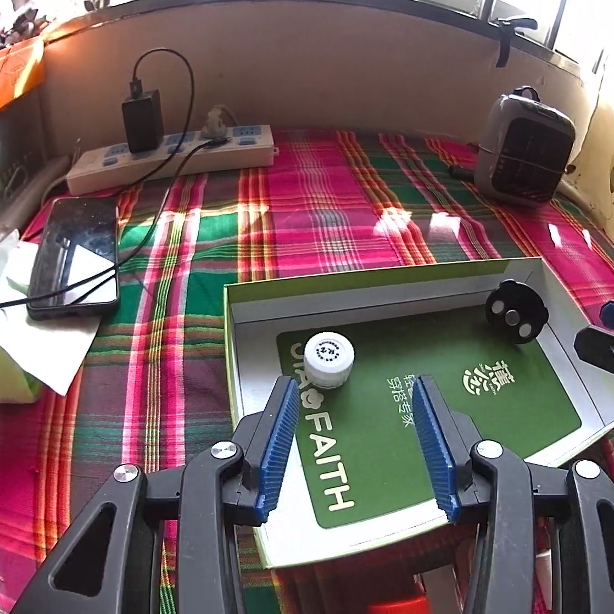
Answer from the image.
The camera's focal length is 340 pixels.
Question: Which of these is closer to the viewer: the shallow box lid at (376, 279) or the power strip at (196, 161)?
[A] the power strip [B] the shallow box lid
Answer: B

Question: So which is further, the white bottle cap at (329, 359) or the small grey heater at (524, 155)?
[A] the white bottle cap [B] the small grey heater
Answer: B

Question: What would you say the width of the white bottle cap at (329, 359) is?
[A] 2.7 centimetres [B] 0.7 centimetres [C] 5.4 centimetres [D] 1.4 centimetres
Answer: A

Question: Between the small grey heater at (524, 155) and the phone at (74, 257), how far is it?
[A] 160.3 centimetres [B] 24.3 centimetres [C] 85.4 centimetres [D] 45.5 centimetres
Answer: D

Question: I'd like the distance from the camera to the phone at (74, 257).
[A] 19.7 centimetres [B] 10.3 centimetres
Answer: A

